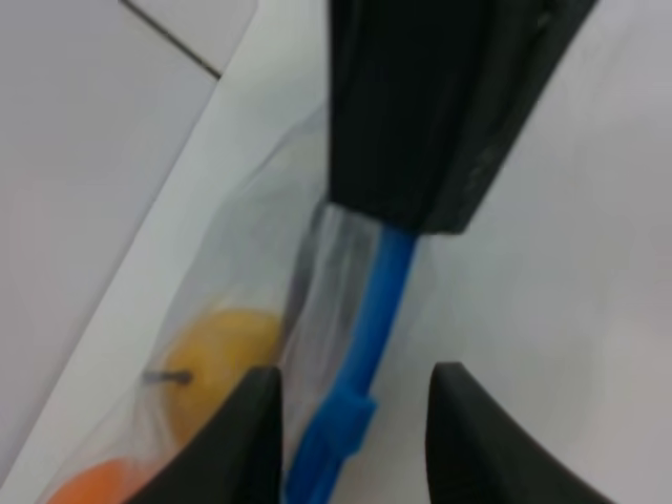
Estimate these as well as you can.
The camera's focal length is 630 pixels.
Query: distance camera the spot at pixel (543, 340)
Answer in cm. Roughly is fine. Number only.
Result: 23
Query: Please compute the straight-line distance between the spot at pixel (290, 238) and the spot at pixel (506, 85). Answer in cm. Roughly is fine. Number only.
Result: 26
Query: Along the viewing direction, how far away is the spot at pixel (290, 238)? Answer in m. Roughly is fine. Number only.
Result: 0.34
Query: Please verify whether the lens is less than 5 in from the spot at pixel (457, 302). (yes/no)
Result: no
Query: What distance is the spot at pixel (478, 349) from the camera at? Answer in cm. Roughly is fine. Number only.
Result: 25
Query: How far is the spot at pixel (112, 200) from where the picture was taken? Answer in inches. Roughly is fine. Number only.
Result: 16
